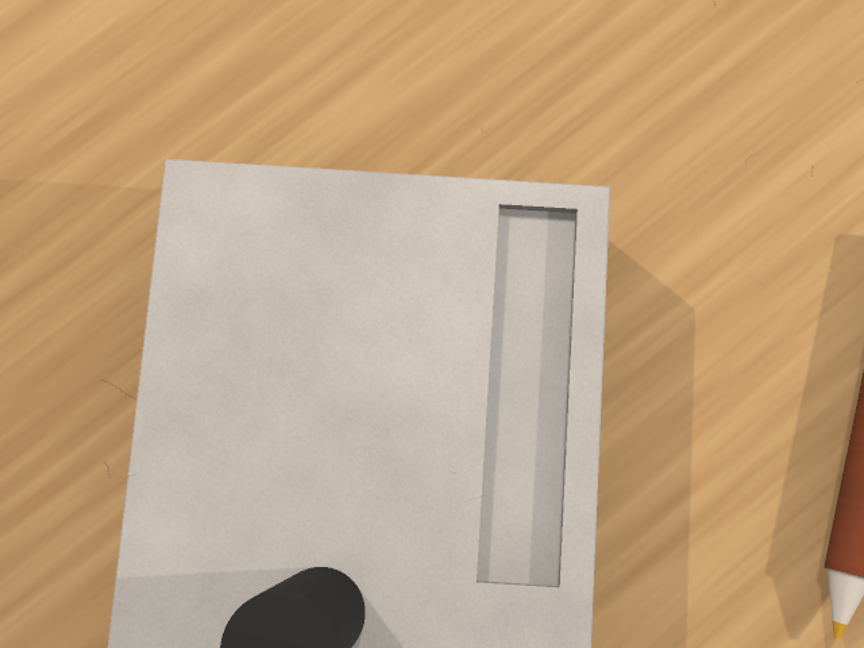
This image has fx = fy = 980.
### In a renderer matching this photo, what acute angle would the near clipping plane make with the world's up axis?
81 deg

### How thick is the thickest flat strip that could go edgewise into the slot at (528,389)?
2.2 cm

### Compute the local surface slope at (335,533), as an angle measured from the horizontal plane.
0 deg

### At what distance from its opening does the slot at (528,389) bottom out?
0.4 cm

